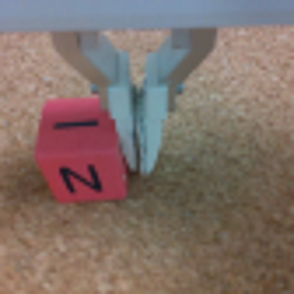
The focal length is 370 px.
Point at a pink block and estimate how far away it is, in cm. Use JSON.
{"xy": [78, 155], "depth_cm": 14.4}
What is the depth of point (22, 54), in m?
0.250
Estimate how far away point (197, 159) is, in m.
0.193
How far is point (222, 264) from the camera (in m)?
0.158
